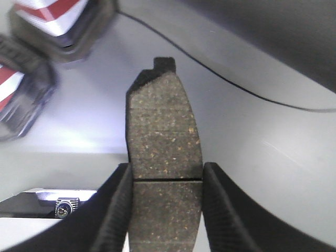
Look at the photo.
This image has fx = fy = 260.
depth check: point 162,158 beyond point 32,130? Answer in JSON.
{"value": false}
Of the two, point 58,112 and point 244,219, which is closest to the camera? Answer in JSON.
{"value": "point 244,219"}
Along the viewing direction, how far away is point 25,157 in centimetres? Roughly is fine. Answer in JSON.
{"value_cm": 100}
